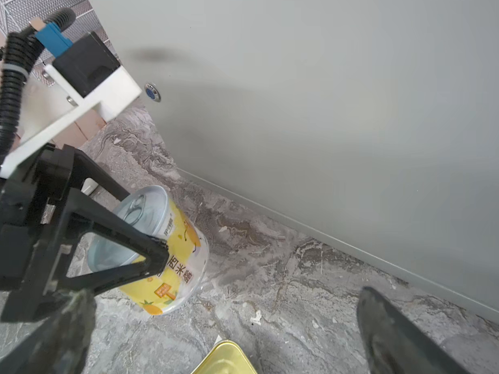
gripper pushed 100 millimeters where it points... still short of the gold tin located at (219,371)?
No
Could you work out how far sideways the hand must move to line up with the yellow-labelled can located at (184,251) in mm? Digits only. Use signs: + is right.
-27
In this camera frame, is the gold tin located at (219,371) above or below where the gripper is pointing, i.e. should it move up or down?
down
what's the forward distance to the yellow-labelled can located at (184,251) from the fingertips along the gripper's axis
In mm, please. Digits only.
90
